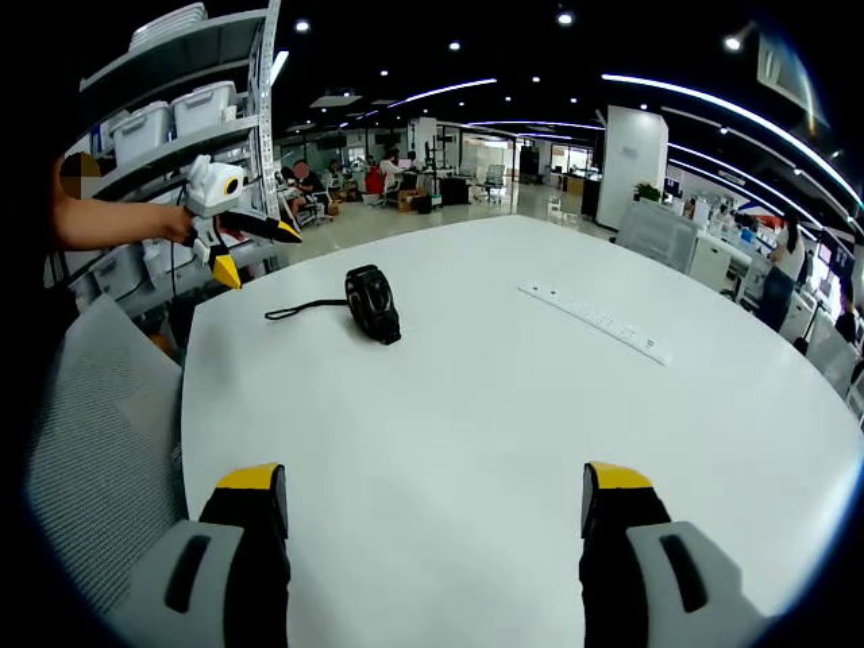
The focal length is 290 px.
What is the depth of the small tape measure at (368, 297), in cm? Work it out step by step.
True size ≈ 10.4 cm
Opposite edges: (360, 266), (381, 342)
Size in pixels = sqrt((381 - 360)^2 + (342 - 266)^2) = 79 px
Depth = focal length * true size / size in pixels = 290 * 10.4 / 79 = 38.2 cm
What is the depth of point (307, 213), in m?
3.92
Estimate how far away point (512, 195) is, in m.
5.16
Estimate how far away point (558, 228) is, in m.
0.93
